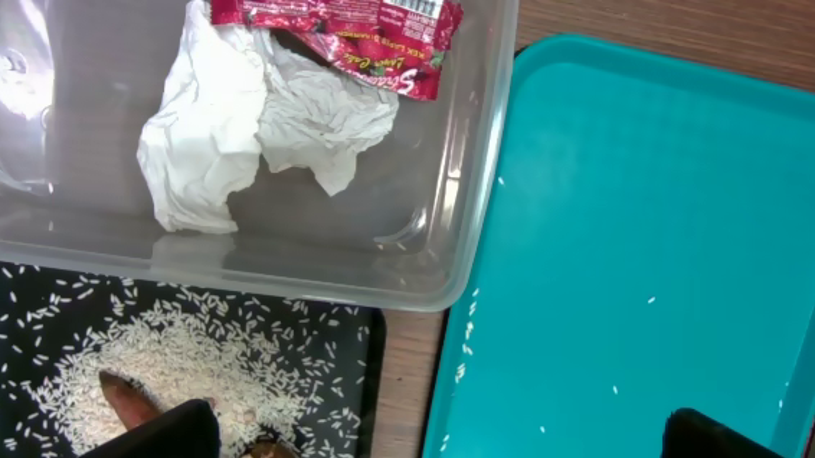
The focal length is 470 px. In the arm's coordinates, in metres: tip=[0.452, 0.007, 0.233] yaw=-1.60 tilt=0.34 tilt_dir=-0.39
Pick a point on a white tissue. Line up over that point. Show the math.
White tissue: pixel (330, 114)
Spot straight below the gripper: (406, 290)
Error right in the picture ≈ -0.042 m
Error up in the picture ≈ 0.094 m
Picture right, in the arm's axes = (cos(yaw), sin(yaw)) = (cos(-1.60), sin(-1.60)) = (-0.029, -1.000)
Picture up, in the arm's axes = (-sin(yaw), cos(yaw)) = (1.000, -0.029)
Move = error right · picture right + error up · picture up = -0.042 · (-0.029, -1.000) + 0.094 · (1.000, -0.029) = (0.095, 0.039) m
New position = tip + move = (0.452, 0.007) + (0.095, 0.039) = (0.547, 0.046) m
Length of the move = √(0.095² + 0.039²) = 0.103 m
Lined up to begin with (within 0.02 m)? 0.103 ≥ 0.02, so no
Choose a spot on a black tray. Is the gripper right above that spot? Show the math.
Black tray: pixel (32, 285)
Spot straight below the gripper: (406, 290)
Error right in the picture ≈ -0.240 m
Error up in the picture ≈ -0.016 m
Picture right, in the arm's axes = (cos(yaw), sin(yaw)) = (cos(-1.60), sin(-1.60)) = (-0.029, -1.000)
Picture up, in the arm's axes = (-sin(yaw), cos(yaw)) = (1.000, -0.029)
Move = error right · picture right + error up · picture up = -0.240 · (-0.029, -1.000) + (-0.016) · (1.000, -0.029) = (-0.009, 0.240) m
New position = tip + move = (0.452, 0.007) + (-0.009, 0.240) = (0.443, 0.247) m
Length of the move = √((-0.009)² + 0.240²) = 0.240 m
Lined up (within 0.02 m)? 0.240 ≥ 0.02, so no
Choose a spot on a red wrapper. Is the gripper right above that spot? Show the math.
Red wrapper: pixel (380, 38)
Spot straight below the gripper: (406, 290)
Error right in the picture ≈ -0.012 m
Error up in the picture ≈ 0.139 m
Picture right, in the arm's axes = (cos(yaw), sin(yaw)) = (cos(-1.60), sin(-1.60)) = (-0.029, -1.000)
Picture up, in the arm's axes = (-sin(yaw), cos(yaw)) = (1.000, -0.029)
Move = error right · picture right + error up · picture up = -0.012 · (-0.029, -1.000) + 0.139 · (1.000, -0.029) = (0.139, 0.008) m
New position = tip + move = (0.452, 0.007) + (0.139, 0.008) = (0.591, 0.015) m
Length of the move = √(0.139² + 0.008²) = 0.139 m
Lined up (within 0.02 m)? 0.139 ≥ 0.02, so no
